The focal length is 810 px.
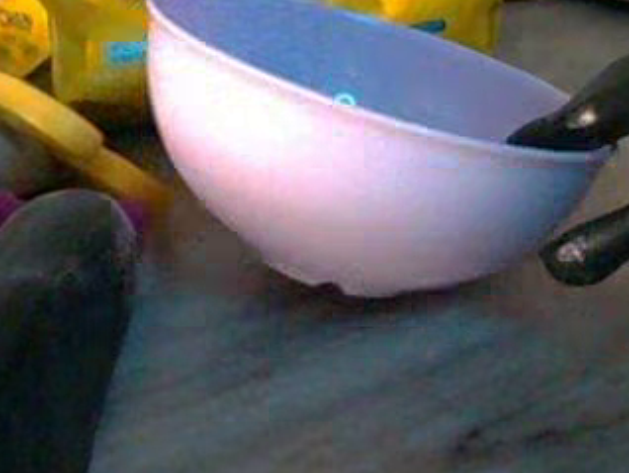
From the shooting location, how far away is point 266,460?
0.623 ft

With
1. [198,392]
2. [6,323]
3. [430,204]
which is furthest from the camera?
[198,392]

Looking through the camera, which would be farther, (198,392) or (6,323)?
(198,392)

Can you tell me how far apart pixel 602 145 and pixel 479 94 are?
77mm

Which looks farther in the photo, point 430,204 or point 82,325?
point 430,204

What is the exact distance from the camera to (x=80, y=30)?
328 millimetres

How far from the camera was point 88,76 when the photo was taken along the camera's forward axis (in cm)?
32.3

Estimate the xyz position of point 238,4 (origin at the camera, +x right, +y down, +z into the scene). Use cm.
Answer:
(-2.5, -7.7, 26.2)

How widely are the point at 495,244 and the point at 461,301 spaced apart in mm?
48

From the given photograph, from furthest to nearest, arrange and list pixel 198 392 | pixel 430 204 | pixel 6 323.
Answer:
pixel 198 392
pixel 430 204
pixel 6 323

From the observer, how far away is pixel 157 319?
0.24 metres

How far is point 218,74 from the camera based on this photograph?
7.18 inches

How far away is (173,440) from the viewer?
0.644 feet

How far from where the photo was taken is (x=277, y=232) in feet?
0.68

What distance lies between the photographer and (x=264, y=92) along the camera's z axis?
0.18m

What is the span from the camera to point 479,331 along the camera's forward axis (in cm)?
23.3

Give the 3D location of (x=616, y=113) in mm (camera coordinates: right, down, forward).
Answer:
(79, -32, 203)

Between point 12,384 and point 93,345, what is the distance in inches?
0.74

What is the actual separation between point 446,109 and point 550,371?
10.7cm

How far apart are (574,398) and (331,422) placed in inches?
2.53

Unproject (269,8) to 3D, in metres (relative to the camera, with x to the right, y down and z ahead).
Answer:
(-0.015, -0.078, 0.270)

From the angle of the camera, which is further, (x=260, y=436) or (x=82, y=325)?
(x=260, y=436)

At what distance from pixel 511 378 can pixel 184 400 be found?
0.285 feet
